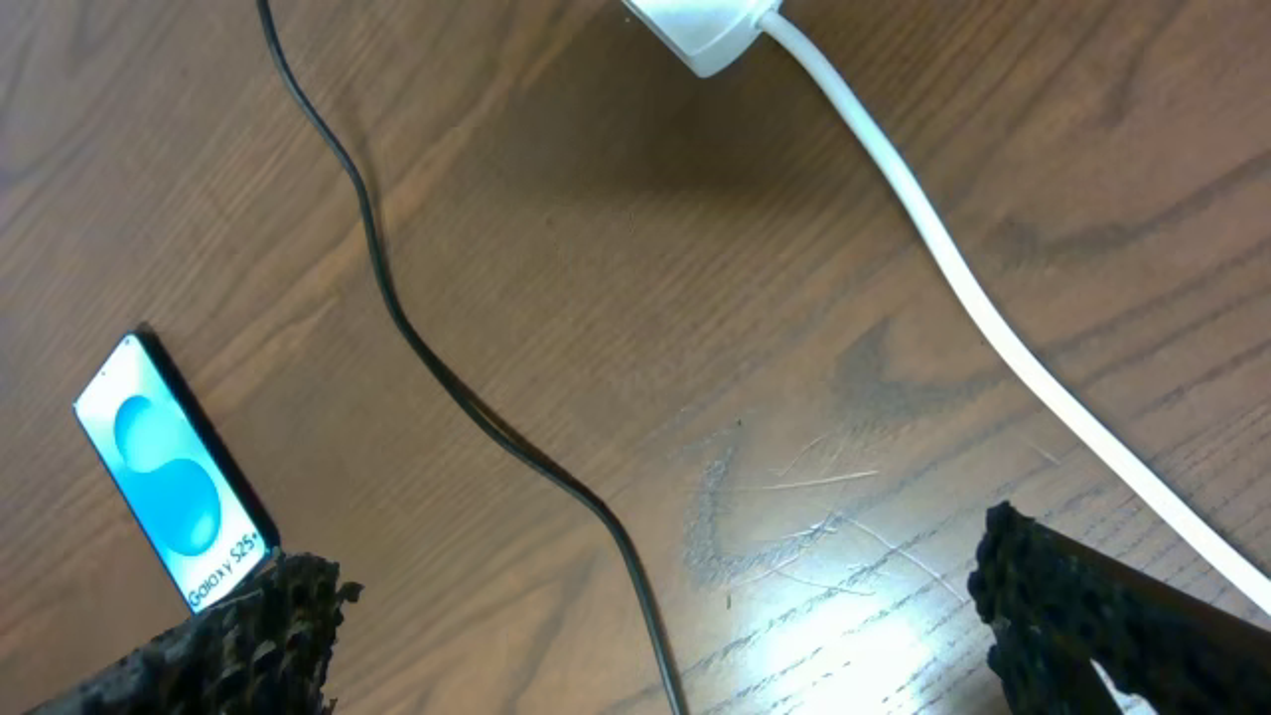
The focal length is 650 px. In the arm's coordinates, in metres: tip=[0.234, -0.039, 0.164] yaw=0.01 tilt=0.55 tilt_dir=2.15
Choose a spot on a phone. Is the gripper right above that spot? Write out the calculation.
Phone: pixel (195, 507)
Spot straight below the gripper: (768, 453)
Gap right in the image: about -0.309 m
Gap up in the image: about -0.043 m
Image right, in the arm's axes = (cos(yaw), sin(yaw)) = (cos(0.01), sin(0.01)) = (1.000, 0.010)
Image up, in the arm's axes = (-sin(yaw), cos(yaw)) = (-0.010, 1.000)
Move = gap right * image right + gap up * image up = -0.309 * (1.000, 0.010) + (-0.043) * (-0.010, 1.000) = (-0.309, -0.046) m
Target = tip + move = (0.234, -0.039) + (-0.309, -0.046) = (-0.075, -0.085) m
Distance to move = sqrt((-0.309)^2 + (-0.046)^2) = 0.312 m
Lined up (within 0.02 m)? 0.312 >= 0.02, so no
